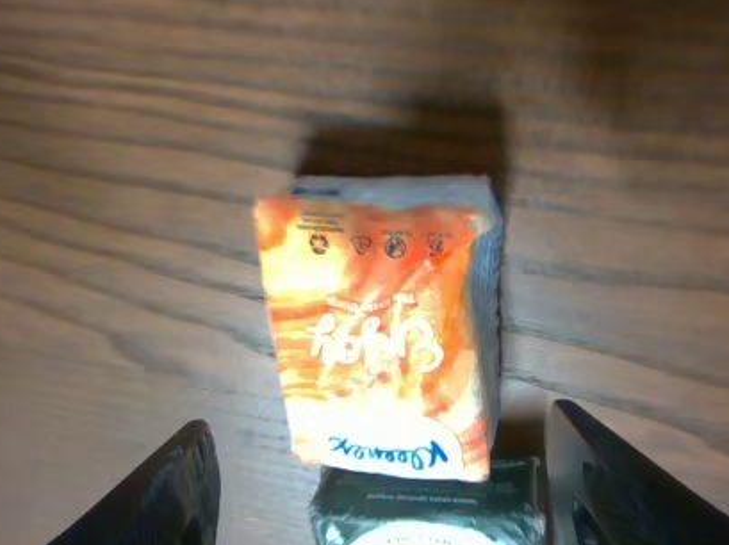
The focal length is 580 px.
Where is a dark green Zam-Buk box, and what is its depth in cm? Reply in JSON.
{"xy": [398, 526], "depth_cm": 15.5}
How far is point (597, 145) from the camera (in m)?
0.14
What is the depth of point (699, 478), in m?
0.16
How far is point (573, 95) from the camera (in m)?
0.13
